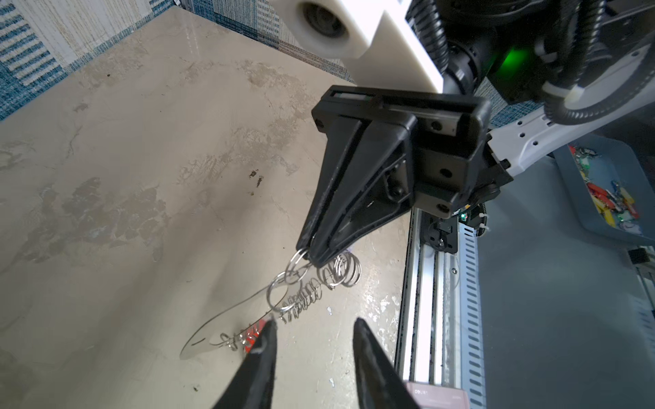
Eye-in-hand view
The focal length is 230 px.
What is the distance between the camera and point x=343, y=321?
about 338 mm
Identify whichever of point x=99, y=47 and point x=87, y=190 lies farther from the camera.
point x=99, y=47
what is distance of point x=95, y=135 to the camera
about 390 mm
